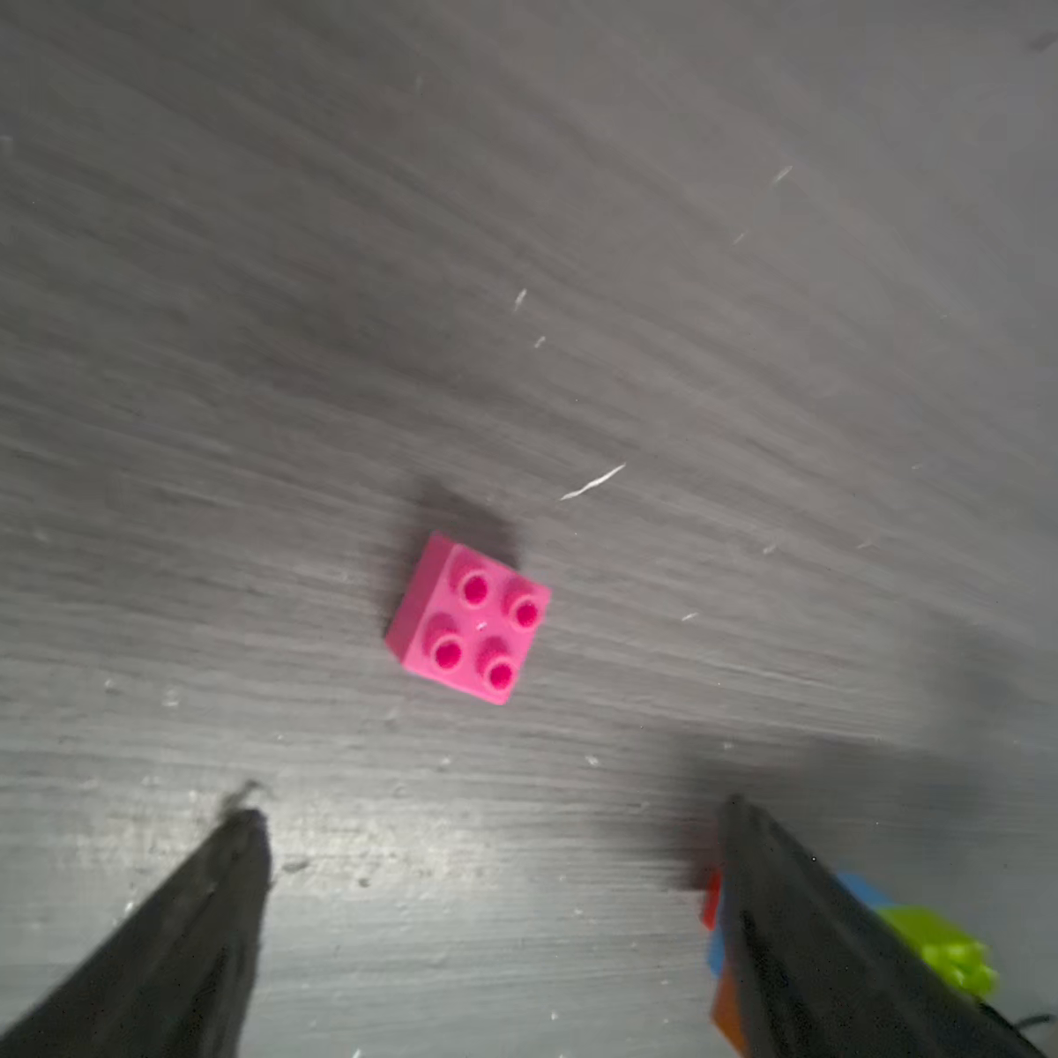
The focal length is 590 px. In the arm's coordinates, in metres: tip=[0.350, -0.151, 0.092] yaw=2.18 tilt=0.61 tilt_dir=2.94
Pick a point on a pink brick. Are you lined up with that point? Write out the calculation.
Pink brick: at (465, 624)
Going straight down, the gripper lands at: (365, 692)
Error right in the picture ≈ 0.020 m
Error up in the picture ≈ 0.020 m
Picture right, in the arm's axes = (cos(yaw), sin(yaw)) = (cos(2.18), sin(2.18)) = (-0.572, 0.820)
Picture up, in the arm's axes = (-sin(yaw), cos(yaw)) = (-0.820, -0.572)
Move = error right × picture right + error up × picture up = 0.020 × (-0.572, 0.820) + 0.020 × (-0.820, -0.572) = (-0.028, 0.005) m
Target = tip + move = (0.350, -0.151) + (-0.028, 0.005) = (0.322, -0.146) m
Distance to move = √((-0.028)² + 0.005²) = 0.028 m
Lined up (within 0.02 m)? 0.028 ≥ 0.02, so no
